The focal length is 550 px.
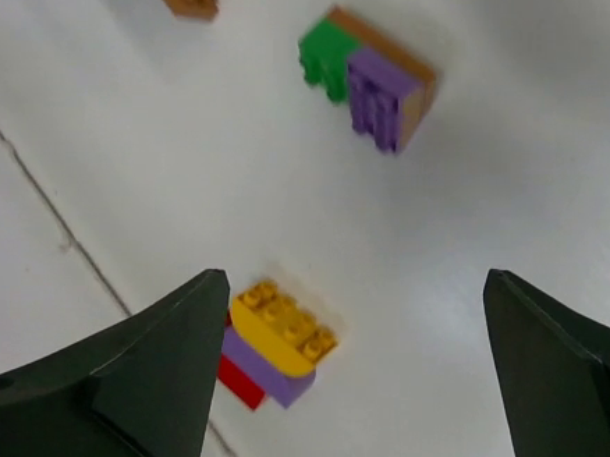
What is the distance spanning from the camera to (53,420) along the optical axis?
0.228 ft

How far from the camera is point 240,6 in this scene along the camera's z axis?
32.0 cm

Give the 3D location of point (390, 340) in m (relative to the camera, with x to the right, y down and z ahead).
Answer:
(0.050, 0.065, 0.318)

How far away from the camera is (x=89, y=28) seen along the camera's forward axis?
382 mm

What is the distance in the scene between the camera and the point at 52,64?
409mm

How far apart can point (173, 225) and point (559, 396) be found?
12.62 inches

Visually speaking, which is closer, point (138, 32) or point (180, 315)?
point (180, 315)

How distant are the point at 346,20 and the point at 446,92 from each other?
62mm

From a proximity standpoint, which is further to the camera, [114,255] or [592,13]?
[114,255]

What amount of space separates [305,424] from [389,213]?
0.16 meters

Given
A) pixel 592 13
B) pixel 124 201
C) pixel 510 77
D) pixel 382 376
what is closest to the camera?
pixel 592 13

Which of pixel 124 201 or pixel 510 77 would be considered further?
pixel 124 201

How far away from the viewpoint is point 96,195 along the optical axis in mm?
414

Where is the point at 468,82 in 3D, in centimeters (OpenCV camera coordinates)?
(8.1, -7.2, 26.3)

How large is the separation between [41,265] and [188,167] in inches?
6.87

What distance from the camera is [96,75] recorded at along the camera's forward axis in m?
0.39

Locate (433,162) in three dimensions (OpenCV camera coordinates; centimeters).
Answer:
(6.8, -3.5, 28.1)

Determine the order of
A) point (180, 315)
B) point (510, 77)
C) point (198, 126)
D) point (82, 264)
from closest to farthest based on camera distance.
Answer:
point (180, 315), point (510, 77), point (198, 126), point (82, 264)

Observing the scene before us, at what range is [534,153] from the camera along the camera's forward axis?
25.5 centimetres

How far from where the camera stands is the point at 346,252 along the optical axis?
1.050 feet

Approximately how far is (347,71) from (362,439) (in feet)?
0.74

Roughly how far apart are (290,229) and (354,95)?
0.358ft

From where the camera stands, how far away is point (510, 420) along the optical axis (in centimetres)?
12.5
